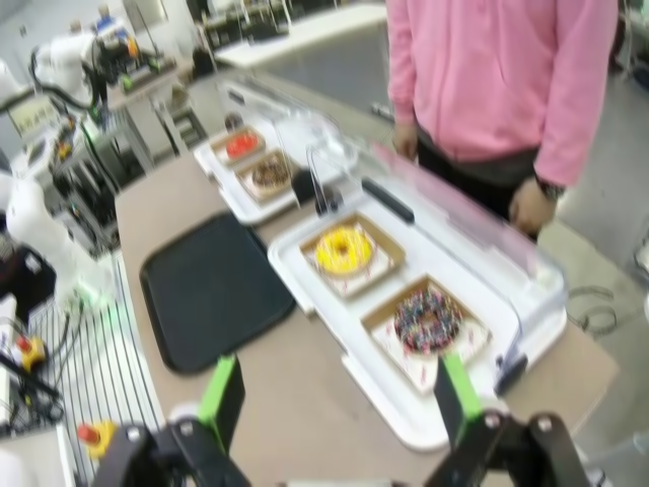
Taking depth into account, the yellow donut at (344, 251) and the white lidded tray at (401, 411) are 29cm apart.
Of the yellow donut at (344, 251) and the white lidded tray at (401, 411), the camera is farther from the yellow donut.
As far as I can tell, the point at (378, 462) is 41cm from the camera.
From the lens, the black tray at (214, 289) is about 67cm away.
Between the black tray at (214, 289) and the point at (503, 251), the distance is 50cm.
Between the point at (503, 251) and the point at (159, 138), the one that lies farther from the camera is the point at (159, 138).
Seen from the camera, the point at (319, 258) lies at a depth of 61cm.
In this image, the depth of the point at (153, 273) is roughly 74cm.
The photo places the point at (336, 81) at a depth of 316cm.
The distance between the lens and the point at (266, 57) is 156cm.
